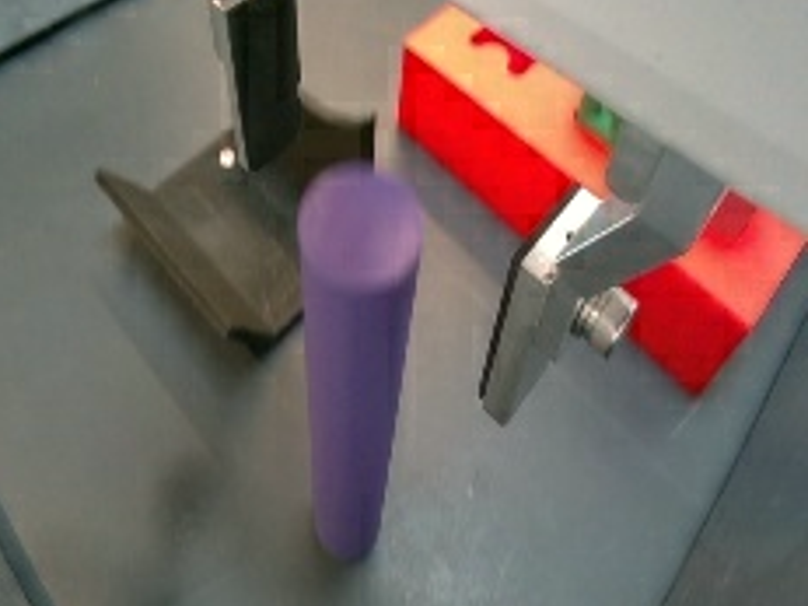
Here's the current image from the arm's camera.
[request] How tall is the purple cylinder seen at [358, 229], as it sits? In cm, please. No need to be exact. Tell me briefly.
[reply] The purple cylinder seen at [358, 229] stands 15 centimeters high.
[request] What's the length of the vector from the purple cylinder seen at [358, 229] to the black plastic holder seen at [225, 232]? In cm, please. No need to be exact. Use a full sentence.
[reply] Measured in 3D, the distance from the purple cylinder seen at [358, 229] to the black plastic holder seen at [225, 232] is 21 centimeters.
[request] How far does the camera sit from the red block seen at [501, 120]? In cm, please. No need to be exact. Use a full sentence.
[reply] The distance from the camera to the red block seen at [501, 120] comes out to 31 centimeters.
